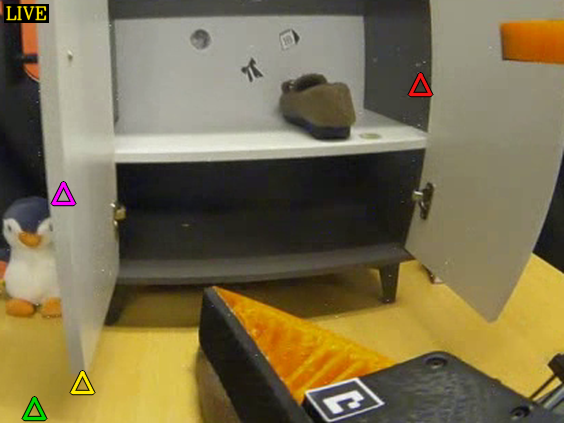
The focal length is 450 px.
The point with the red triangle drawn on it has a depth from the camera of seventy centimetres.
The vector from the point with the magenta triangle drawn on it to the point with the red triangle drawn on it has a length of sixty centimetres.
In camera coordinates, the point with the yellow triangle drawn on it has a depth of fifty-six centimetres.
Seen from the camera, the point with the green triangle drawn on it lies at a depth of forty-nine centimetres.
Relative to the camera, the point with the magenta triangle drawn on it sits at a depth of thirty-two centimetres.
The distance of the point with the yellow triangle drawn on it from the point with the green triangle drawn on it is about nine centimetres.
